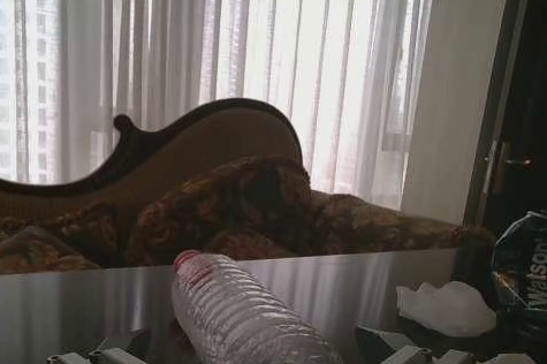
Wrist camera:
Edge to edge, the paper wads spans 4.4 cm.
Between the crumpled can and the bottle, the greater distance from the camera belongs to the crumpled can.
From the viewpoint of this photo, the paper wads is 37.7 cm away.
